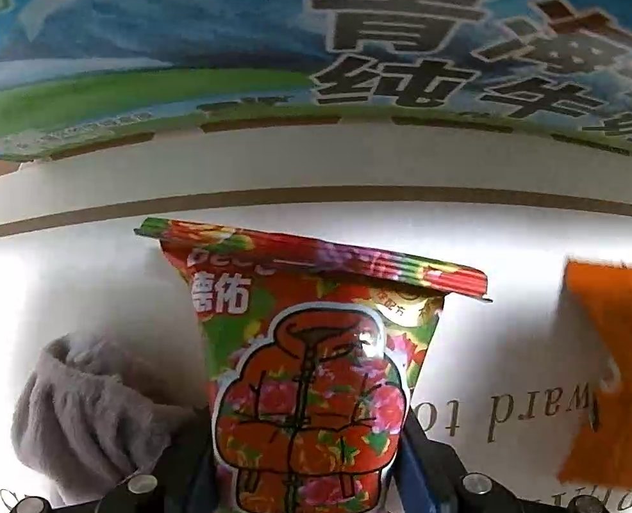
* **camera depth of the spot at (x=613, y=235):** 4.2 in
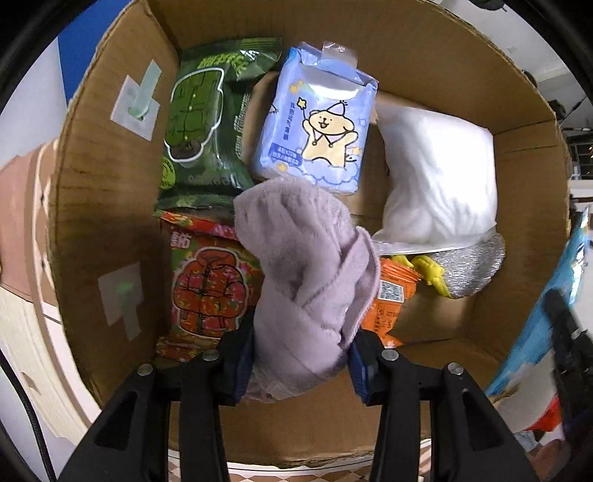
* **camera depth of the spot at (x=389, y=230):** 5.5 in
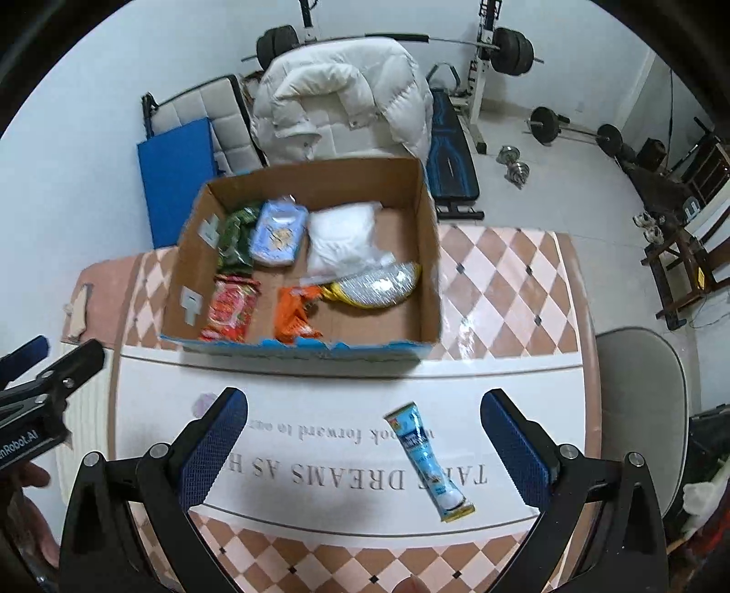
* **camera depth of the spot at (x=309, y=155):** 32.3 in
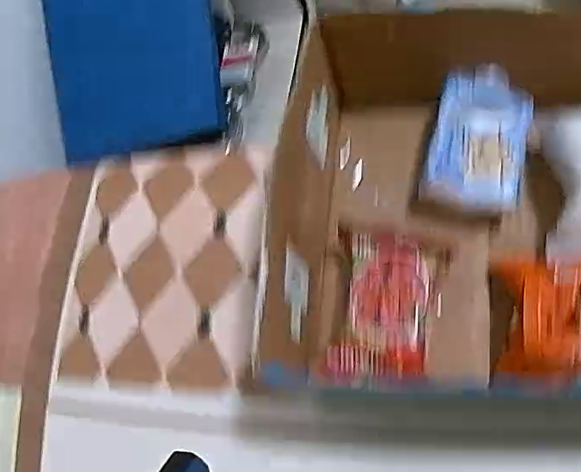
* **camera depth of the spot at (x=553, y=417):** 11.3 in
